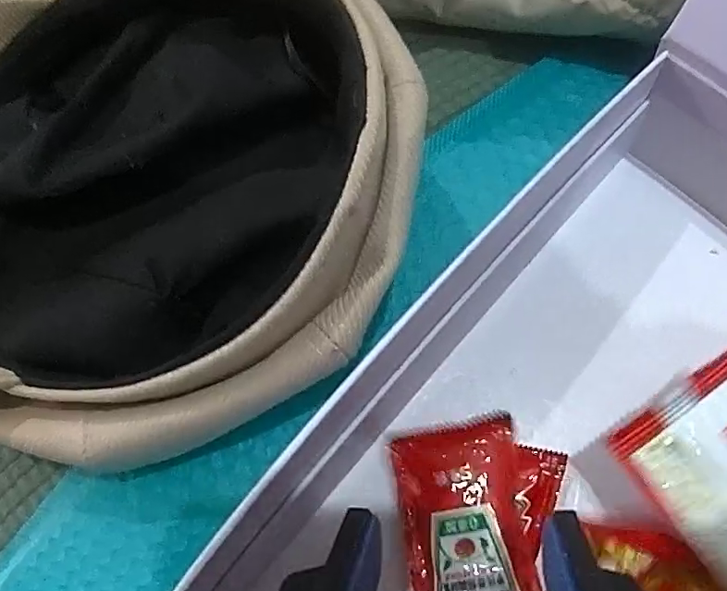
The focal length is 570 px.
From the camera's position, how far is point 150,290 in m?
0.166

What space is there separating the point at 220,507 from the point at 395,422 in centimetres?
6.6

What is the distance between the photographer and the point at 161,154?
183 millimetres

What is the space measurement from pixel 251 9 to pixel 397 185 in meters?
0.091

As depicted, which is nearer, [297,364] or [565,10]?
[297,364]

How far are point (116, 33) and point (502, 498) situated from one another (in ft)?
0.740

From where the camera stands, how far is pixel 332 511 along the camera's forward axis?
0.564 feet

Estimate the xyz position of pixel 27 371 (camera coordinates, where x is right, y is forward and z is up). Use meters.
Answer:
(-0.111, 0.162, -0.020)

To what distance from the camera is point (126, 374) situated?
160 mm

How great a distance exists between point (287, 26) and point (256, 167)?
0.173 feet

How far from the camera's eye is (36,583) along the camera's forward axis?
17.2 cm

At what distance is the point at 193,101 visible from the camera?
18.3cm

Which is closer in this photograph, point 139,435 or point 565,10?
point 139,435

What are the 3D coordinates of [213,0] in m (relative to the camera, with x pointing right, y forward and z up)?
(-0.061, 0.191, 0.112)

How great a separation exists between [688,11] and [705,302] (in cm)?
10.8

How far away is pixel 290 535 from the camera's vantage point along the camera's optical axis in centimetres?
16.4

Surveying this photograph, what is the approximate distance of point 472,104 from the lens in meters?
0.233

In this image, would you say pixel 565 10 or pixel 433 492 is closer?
pixel 433 492

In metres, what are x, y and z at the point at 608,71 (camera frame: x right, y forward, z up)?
(0.107, 0.233, 0.108)

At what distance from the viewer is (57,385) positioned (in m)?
0.156

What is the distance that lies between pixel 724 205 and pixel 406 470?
151 mm
